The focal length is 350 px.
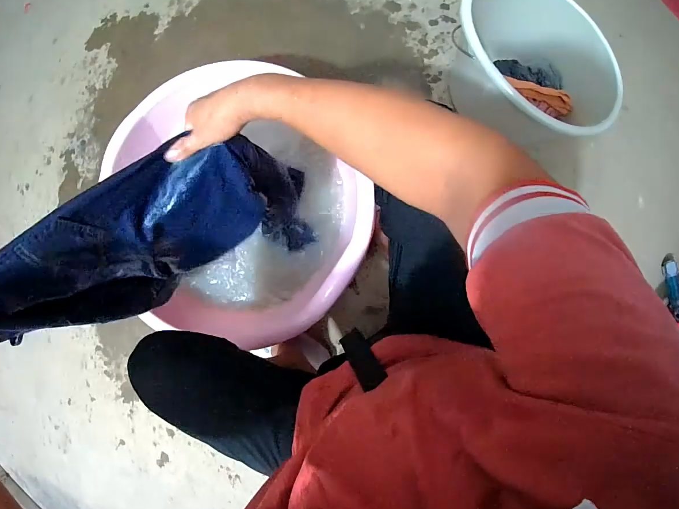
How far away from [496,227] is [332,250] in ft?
1.840

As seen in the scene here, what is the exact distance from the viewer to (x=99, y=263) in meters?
0.370

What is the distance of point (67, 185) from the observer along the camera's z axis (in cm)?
85.3

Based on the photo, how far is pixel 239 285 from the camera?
74.2cm

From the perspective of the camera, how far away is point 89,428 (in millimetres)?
858

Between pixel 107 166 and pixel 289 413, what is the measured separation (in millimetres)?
614

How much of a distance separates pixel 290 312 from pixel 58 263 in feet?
1.426

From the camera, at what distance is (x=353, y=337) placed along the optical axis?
494mm

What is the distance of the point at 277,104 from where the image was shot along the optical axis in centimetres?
28.1

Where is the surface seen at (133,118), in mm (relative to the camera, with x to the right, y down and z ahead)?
(-416, -299, 609)

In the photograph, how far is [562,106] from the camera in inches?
23.65

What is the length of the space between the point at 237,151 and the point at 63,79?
100.9cm

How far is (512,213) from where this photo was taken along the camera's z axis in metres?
0.181

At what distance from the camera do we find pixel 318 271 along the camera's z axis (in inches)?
29.00

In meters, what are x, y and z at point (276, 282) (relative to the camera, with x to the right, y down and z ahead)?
(-0.134, 0.060, 0.741)

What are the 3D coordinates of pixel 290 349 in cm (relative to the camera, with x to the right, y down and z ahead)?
(-10.6, 20.9, 75.4)
